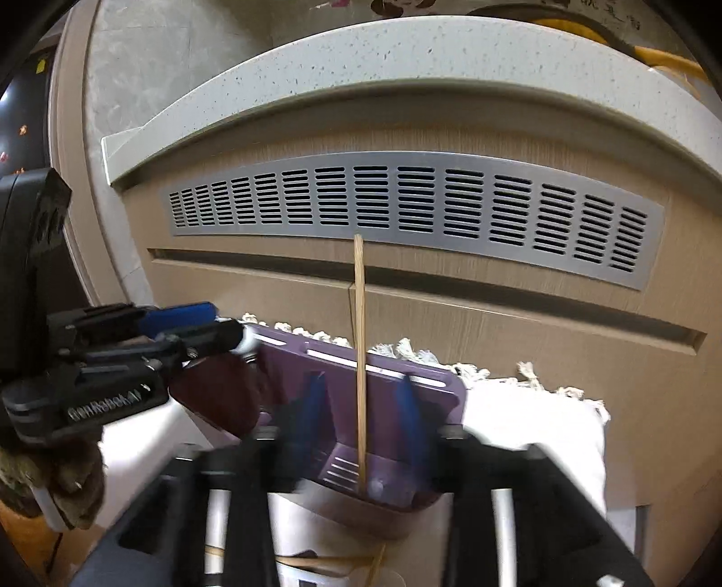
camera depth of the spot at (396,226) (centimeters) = 22.5
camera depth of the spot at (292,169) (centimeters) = 23.1
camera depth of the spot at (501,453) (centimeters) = 7.9
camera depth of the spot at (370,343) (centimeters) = 31.2
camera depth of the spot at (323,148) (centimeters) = 21.0
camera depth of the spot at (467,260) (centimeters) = 21.7
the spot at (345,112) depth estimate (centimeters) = 18.5
